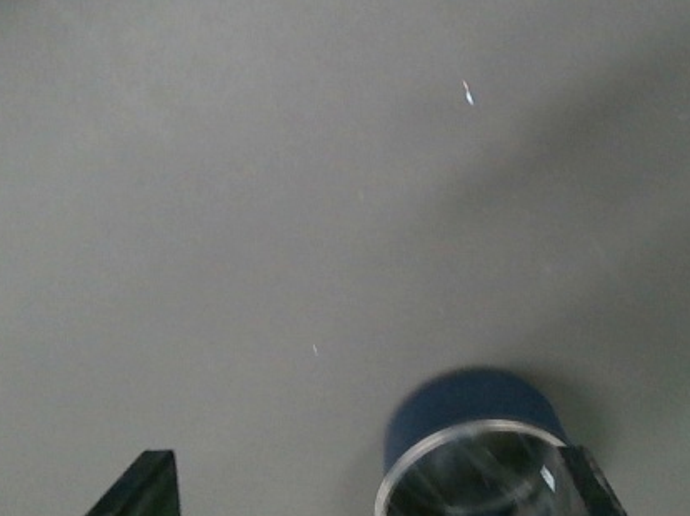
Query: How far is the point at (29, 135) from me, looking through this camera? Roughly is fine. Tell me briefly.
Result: Close to 49 cm.
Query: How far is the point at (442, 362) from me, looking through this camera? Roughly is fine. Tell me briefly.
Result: About 55 cm from the camera.
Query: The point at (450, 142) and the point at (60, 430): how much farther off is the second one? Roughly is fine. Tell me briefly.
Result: The gap is 11 cm.
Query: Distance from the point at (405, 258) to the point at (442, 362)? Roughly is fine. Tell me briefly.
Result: The distance is about 10 cm.
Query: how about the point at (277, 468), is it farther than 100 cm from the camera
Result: No.
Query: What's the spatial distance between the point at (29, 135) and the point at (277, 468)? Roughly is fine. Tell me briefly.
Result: Approximately 34 cm.
